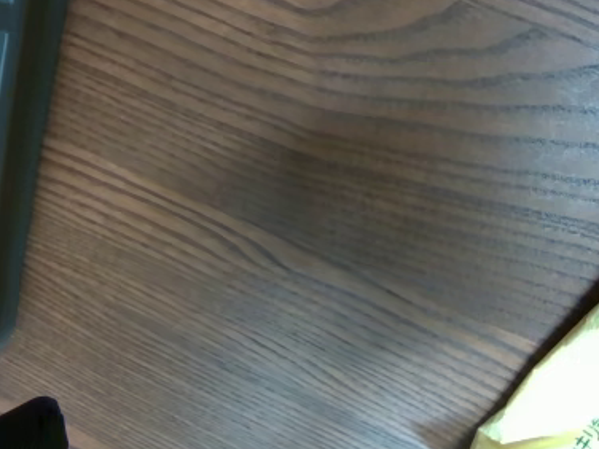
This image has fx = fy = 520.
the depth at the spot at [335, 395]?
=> 25.5 cm.
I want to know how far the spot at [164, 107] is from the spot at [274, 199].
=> 6.8 cm.
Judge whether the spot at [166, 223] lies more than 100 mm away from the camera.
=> Yes.
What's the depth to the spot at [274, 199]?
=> 24.4 cm.
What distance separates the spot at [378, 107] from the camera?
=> 22.3 cm.
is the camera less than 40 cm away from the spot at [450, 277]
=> Yes.
